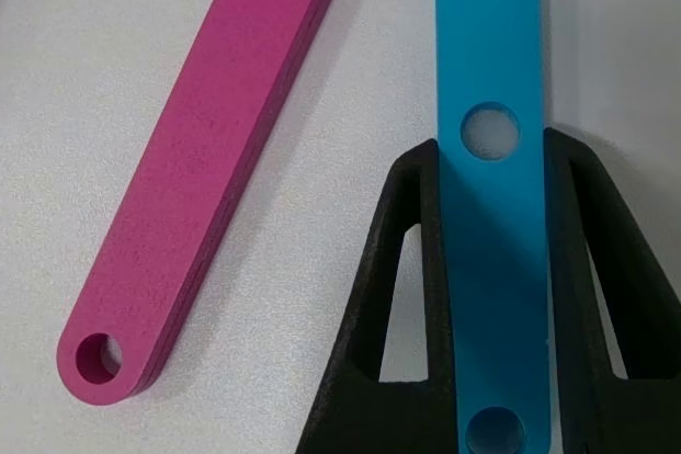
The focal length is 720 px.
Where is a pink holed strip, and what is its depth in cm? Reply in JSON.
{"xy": [231, 86], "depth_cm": 12.9}
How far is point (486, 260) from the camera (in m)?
0.120
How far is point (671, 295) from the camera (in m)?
0.096
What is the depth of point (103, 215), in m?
0.136
